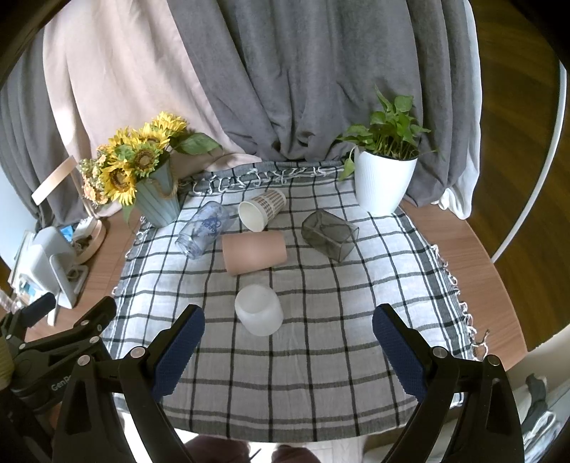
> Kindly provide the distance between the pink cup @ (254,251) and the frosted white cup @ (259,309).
11.2 centimeters
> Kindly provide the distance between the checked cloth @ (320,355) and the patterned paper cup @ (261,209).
29.0 centimeters
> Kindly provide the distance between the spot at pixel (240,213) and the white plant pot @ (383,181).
31.0 centimeters
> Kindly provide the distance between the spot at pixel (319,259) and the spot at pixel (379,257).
12.1 centimeters
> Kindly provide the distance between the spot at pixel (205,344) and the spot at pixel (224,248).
16.5 centimeters
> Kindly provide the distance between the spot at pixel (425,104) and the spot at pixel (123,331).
81.1 centimeters
